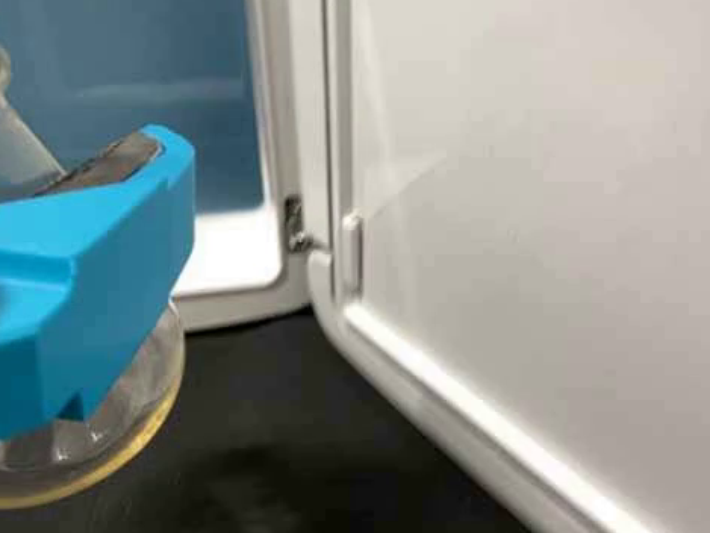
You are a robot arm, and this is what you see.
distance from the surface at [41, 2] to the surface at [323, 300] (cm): 25.7
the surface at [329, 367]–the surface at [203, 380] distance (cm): 6.6
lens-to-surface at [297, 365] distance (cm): 34.8
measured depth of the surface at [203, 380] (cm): 34.1
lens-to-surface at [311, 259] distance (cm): 32.8
